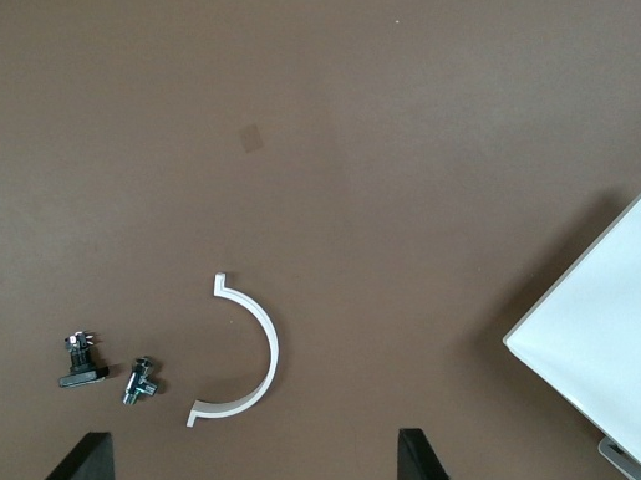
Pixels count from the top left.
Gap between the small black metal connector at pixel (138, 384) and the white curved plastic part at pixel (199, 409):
5 cm
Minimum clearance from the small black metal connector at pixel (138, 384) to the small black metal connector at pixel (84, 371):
3 cm
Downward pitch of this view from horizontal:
86°
